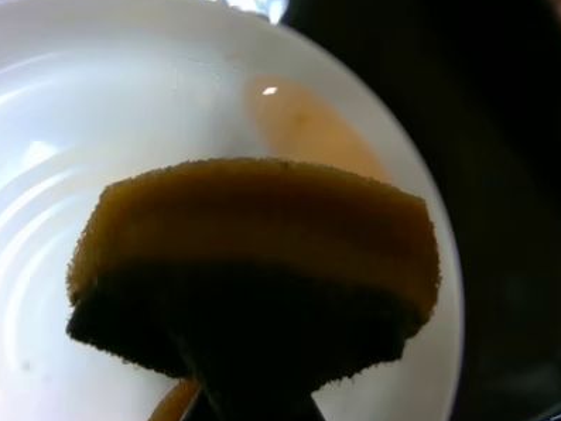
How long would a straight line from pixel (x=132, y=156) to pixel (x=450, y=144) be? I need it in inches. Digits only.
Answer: 3.9
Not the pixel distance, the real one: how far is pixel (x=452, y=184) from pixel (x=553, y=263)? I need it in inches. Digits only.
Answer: 1.7
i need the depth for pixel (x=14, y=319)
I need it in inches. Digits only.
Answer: 5.6
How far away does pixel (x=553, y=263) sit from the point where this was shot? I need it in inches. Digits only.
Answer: 6.1
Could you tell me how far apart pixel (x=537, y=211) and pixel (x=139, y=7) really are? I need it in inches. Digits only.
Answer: 5.4
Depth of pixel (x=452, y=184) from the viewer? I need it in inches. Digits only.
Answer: 5.8
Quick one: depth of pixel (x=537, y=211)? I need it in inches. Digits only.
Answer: 5.9
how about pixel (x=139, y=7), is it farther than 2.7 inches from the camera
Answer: yes
